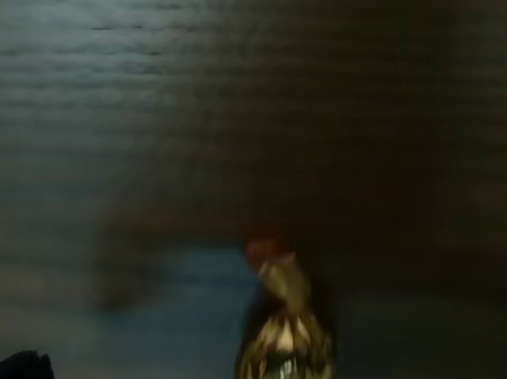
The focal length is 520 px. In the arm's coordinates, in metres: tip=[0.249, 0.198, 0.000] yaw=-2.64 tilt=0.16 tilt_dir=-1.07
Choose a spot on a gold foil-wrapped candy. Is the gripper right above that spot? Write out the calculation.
Gold foil-wrapped candy: at (281, 357)
Going straight down, the gripper lands at: (292, 336)
Gap right in the picture: about -0.002 m
Gap up in the picture: about -0.004 m
Picture right, in the arm's axes = (cos(yaw), sin(yaw)) = (cos(-2.64), sin(-2.64)) = (-0.877, -0.481)
Picture up, in the arm's axes = (-sin(yaw), cos(yaw)) = (0.481, -0.877)
Move = gap right * picture right + gap up * picture up = -0.002 * (-0.877, -0.481) + (-0.004) * (0.481, -0.877) = (0.000, 0.004) m
Goal = tip + move = (0.249, 0.198) + (0.000, 0.004) = (0.249, 0.202) m
Length of the move = sqrt(0.000^2 + 0.004^2) = 0.004 m
Lined up (within 0.02 m)? 0.004 < 0.02, so yes
